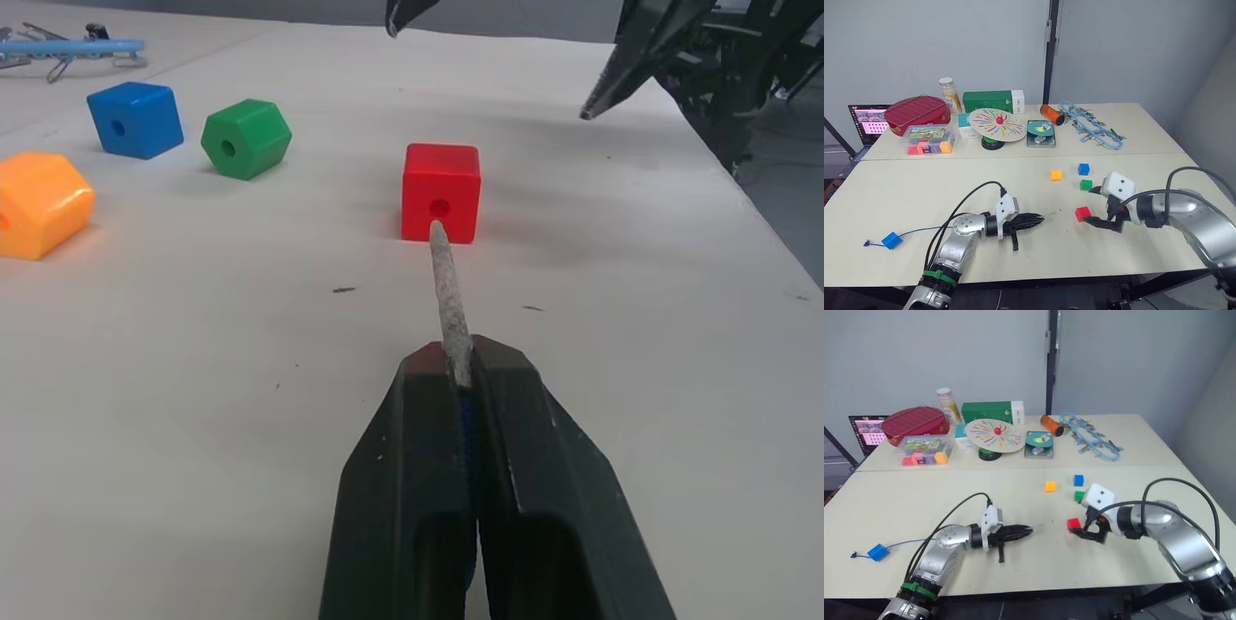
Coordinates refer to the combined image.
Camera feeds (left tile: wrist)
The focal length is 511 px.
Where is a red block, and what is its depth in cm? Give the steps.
Pixel: (440, 192)
Endpoints: (402, 190), (481, 195)
Size in the image = sqrt((481 - 402)**2 + (195 - 190)**2) = 79 px
Physical size ~ 2.9 cm
Distance from the camera = focal length * physical size / size in the image = 511 * 2.9 / 79 = 18.8 cm
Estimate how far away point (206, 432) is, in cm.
12.3
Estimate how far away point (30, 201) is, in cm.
17.5
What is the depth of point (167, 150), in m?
0.268
